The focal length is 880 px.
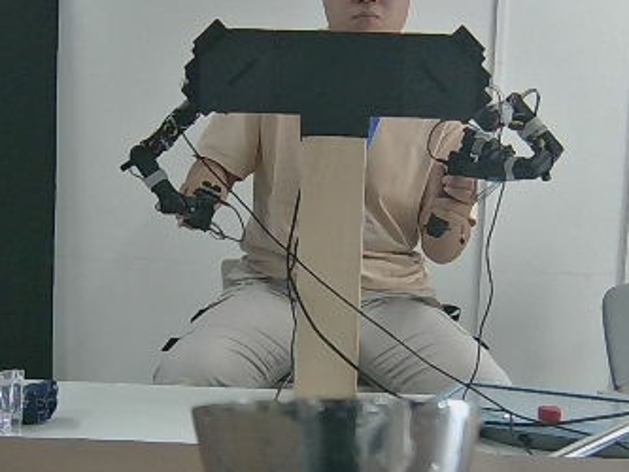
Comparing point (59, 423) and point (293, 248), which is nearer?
point (59, 423)

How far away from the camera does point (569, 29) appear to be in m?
2.62

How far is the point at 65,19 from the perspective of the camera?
2.51 meters

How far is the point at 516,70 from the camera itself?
8.560 feet

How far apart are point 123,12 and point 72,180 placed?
0.50m

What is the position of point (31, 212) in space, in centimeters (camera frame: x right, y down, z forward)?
(-79.1, -6.6, 242.6)

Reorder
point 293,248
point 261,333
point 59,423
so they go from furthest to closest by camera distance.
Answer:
1. point 261,333
2. point 293,248
3. point 59,423

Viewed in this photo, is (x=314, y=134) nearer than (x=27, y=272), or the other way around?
(x=314, y=134)

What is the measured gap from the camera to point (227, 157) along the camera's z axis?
5.858 ft

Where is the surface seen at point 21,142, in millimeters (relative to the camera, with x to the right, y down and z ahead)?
(-812, -260, 2421)

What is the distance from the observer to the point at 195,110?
4.425 feet

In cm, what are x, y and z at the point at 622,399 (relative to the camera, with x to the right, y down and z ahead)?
(43.1, 23.0, 124.3)

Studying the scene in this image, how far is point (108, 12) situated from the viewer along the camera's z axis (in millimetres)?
2519

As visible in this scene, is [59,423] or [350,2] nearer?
[59,423]

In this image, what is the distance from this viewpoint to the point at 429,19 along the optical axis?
2.59 m

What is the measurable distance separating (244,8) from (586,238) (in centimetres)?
120.2

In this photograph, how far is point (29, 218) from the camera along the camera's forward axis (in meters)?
2.43

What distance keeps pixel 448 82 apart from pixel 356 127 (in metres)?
0.15

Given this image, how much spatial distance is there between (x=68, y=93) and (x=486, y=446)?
1819 mm

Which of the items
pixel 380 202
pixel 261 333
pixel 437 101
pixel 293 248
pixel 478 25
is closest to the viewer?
pixel 437 101

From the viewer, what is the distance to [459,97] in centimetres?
128.6

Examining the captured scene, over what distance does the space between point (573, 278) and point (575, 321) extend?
130 mm

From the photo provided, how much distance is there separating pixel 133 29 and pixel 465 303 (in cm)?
124.8
